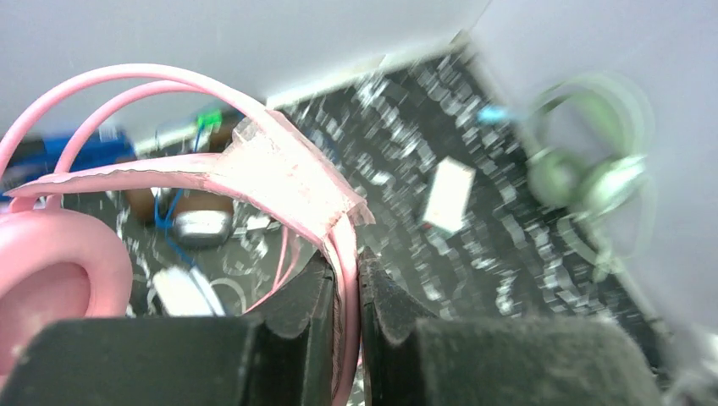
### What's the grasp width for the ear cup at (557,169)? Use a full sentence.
Side to side, the width of the ear cup at (557,169) is about 8.2 centimeters.

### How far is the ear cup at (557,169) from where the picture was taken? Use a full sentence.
The camera sees the ear cup at (557,169) at a depth of 63.6 centimeters.

